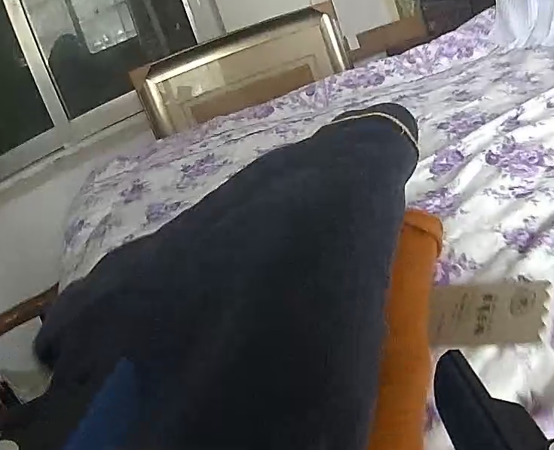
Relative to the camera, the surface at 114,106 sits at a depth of 136.2 cm.
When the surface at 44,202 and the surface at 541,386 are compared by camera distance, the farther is the surface at 44,202.
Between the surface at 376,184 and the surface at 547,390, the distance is 14.2 cm.
